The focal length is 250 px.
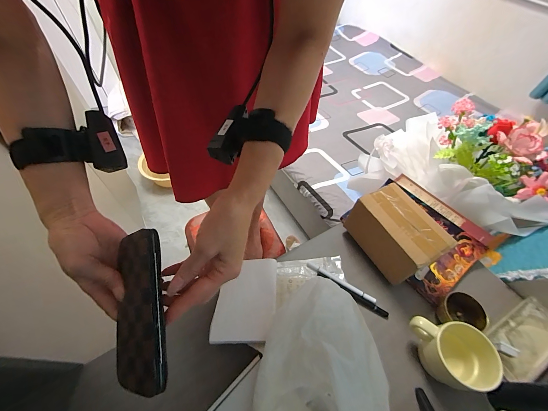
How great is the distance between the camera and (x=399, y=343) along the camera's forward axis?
422 millimetres

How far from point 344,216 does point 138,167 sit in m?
1.361

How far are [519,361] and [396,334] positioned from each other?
0.189 meters

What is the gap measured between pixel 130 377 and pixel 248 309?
199 millimetres

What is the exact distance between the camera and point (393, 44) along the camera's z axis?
72.23 inches

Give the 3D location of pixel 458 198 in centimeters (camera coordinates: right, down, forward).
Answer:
(46.1, -1.8, 61.3)

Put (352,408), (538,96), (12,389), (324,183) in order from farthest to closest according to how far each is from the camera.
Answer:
(538,96), (324,183), (12,389), (352,408)

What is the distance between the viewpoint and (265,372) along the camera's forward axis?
0.995ft

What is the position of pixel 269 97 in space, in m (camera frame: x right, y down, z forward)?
(-0.004, -0.118, 0.269)

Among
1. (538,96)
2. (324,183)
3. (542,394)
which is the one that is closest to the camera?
(542,394)

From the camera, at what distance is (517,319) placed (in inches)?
17.29

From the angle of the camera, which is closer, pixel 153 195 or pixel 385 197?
pixel 385 197

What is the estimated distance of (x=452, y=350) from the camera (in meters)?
0.413

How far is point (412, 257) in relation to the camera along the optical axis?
1.272 ft

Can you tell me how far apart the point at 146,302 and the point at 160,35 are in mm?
346

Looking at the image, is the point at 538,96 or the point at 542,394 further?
the point at 538,96

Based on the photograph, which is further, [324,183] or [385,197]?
[324,183]

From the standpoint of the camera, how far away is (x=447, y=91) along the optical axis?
5.083 ft

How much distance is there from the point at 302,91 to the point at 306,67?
25 millimetres

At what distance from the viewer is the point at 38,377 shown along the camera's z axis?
0.537 meters

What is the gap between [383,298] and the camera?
0.455 m

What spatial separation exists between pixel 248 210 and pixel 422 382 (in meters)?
0.409

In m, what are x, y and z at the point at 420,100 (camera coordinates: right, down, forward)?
(0.911, -0.652, 1.522)
